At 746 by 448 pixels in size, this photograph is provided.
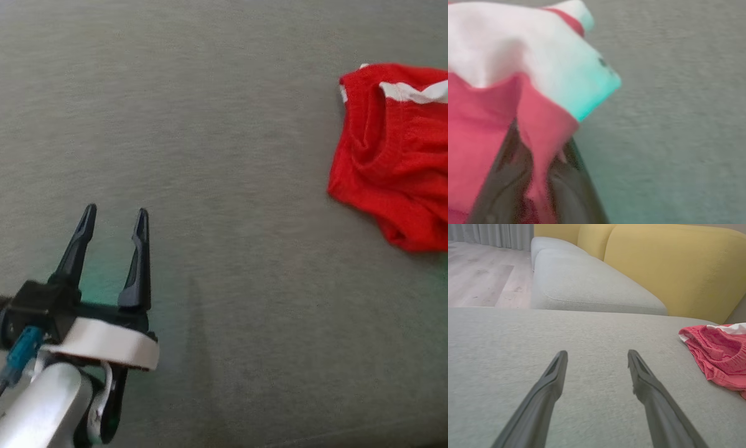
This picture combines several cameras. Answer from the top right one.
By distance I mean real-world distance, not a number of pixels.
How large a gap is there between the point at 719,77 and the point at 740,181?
0.058 m

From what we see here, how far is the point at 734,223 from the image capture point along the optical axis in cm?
15.3

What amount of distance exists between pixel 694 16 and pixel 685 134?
8.4cm

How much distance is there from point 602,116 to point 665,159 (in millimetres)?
36

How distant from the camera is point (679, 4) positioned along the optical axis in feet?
0.694

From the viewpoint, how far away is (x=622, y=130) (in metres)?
0.163

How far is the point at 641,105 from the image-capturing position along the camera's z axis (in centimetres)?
17.1

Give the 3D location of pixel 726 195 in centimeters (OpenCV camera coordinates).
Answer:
(5.9, 3.8, 15.8)

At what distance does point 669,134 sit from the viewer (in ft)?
0.547

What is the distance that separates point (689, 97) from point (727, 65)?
0.034 m

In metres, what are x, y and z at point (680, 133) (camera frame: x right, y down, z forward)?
(0.041, 0.010, 0.168)

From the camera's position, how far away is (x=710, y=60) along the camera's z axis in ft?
0.630

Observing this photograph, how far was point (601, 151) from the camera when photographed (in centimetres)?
15.6

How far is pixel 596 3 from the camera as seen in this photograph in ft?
0.661

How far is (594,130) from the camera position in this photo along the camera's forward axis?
0.525 ft

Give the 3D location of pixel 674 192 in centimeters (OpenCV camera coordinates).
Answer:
(3.5, 3.7, 15.4)
